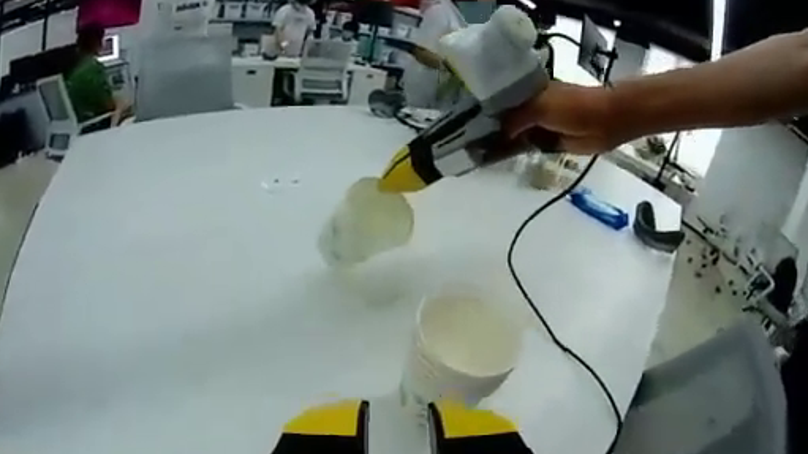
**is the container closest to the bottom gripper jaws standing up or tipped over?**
it's standing upright on the table.

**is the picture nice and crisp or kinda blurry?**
it's kinda blurry, with soft details all over.

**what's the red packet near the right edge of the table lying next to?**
the packet there is blue, not red, and it's lying next to a dark curved object.

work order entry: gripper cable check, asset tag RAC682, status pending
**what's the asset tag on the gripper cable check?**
the asset tag is RAC682.

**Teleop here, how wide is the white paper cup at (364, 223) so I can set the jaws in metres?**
roughly 0.070 meters

